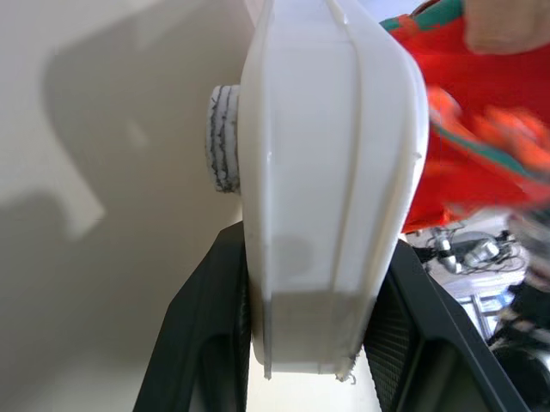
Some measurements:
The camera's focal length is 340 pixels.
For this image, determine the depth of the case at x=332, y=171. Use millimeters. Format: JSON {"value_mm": 58}
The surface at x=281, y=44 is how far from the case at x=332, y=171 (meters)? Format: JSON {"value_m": 0.026}
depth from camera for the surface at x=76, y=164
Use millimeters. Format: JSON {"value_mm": 84}
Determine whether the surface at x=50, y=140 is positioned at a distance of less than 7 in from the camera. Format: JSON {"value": true}
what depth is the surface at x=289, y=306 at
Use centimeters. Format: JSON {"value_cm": 6.7}
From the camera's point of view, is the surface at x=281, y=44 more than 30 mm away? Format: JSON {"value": true}
